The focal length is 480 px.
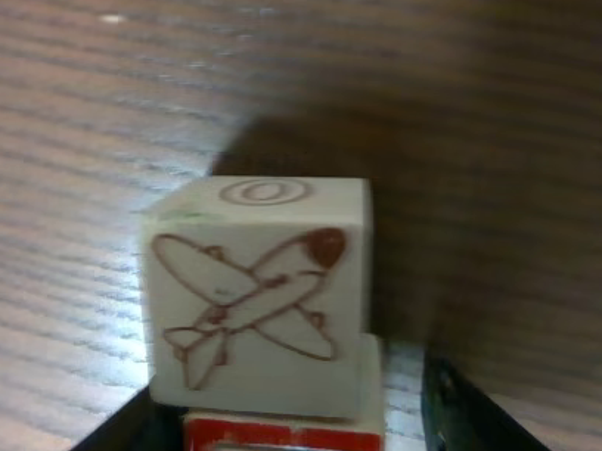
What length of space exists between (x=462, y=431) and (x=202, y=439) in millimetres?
39

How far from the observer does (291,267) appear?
0.203 feet

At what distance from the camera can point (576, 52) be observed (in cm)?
7.8

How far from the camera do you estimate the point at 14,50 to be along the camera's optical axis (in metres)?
0.09

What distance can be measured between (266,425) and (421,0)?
7.2 cm

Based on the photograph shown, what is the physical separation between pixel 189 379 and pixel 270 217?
1.05 inches

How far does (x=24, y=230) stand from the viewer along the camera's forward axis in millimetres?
99

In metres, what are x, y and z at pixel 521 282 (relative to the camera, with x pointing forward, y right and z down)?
(0.089, 0.041, 0.011)

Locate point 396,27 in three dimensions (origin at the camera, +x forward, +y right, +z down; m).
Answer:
(0.081, 0.016, -0.034)

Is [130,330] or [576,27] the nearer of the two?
[576,27]

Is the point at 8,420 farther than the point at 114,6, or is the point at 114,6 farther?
the point at 8,420

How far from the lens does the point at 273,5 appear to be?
82mm

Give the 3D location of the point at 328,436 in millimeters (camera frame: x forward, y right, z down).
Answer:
(69, 4, 31)

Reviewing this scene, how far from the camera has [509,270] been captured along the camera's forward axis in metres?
0.09

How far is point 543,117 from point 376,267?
0.04 m

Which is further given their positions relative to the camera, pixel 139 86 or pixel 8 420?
pixel 8 420

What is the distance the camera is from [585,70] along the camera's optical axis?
0.08 m

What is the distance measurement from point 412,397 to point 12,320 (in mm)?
87

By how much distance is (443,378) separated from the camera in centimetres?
8.4

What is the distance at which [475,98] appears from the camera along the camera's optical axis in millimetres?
82

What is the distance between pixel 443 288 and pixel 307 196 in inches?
1.42
